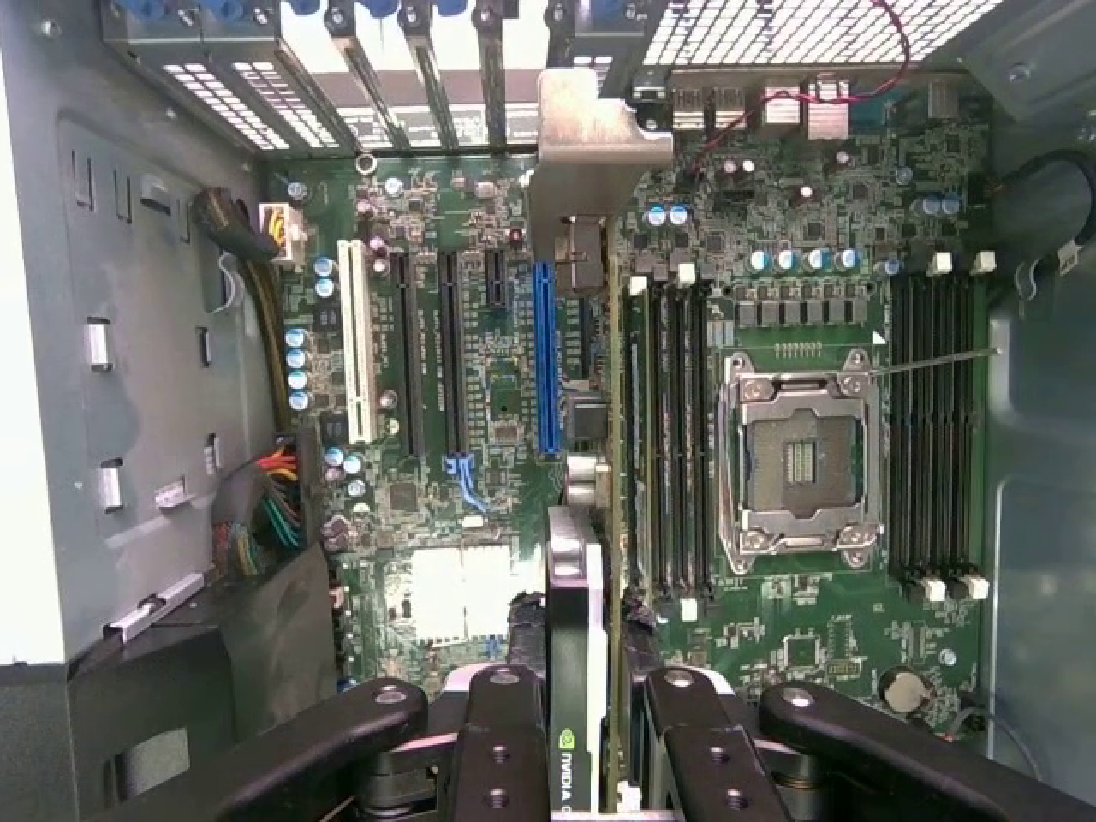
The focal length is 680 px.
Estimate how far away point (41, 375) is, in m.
0.16
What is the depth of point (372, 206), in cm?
29.5
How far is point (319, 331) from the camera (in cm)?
29.7
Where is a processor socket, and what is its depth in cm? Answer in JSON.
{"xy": [797, 454], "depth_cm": 31.1}
